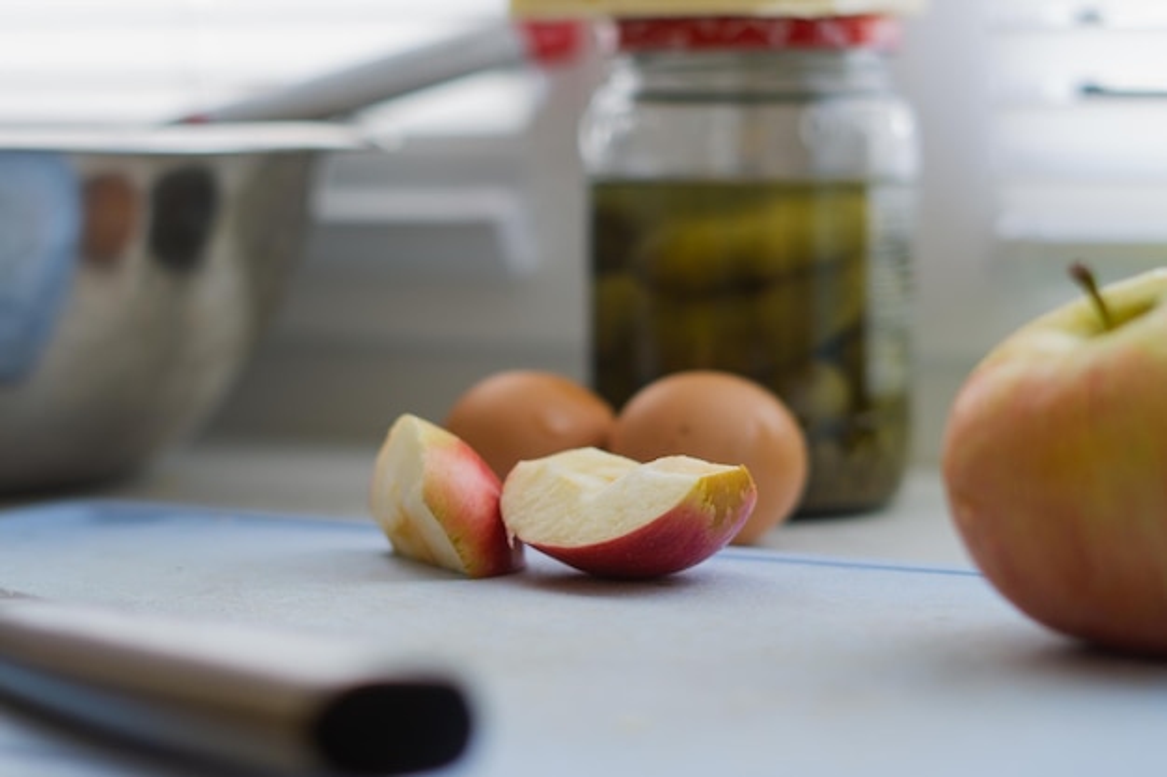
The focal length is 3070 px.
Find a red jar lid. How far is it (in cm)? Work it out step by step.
Location: (755, 34)
Endpoints: (617, 34), (897, 30)
Apparent size = sqrt((897 - 617)^2 + (34 - 30)^2) = 280 px
Actual size: about 8.1 cm
Depth = focal length * actual size / apparent size = 3070 * 8.1 / 280 = 88.8 cm
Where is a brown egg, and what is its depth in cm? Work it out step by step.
Location: (720, 436)
Endpoints: (636, 394), (806, 479)
Apparent size = sqrt((806 - 636)^2 + (479 - 394)^2) = 190 px
Actual size: about 5.2 cm
Depth = focal length * actual size / apparent size = 3070 * 5.2 / 190 = 84.0 cm
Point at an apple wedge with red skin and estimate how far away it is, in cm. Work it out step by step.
Location: (625, 511)
Endpoints: (502, 507), (748, 513)
Apparent size = sqrt((748 - 502)^2 + (513 - 507)^2) = 246 px
Actual size: about 6.1 cm
Depth = focal length * actual size / apparent size = 3070 * 6.1 / 246 = 76.1 cm
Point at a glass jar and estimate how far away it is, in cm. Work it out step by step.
Location: (761, 230)
Endpoints: (698, 21), (847, 509)
Apparent size = sqrt((847 - 698)^2 + (509 - 21)^2) = 510 px
Actual size: about 14.9 cm
Depth = focal length * actual size / apparent size = 3070 * 14.9 / 510 = 89.7 cm
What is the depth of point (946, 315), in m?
0.99
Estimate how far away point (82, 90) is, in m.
1.12
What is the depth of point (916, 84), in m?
0.99
